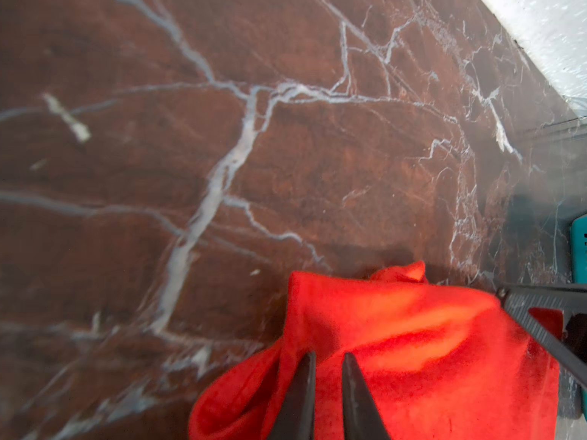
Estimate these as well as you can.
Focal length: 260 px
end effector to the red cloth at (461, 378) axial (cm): 3
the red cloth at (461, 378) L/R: right
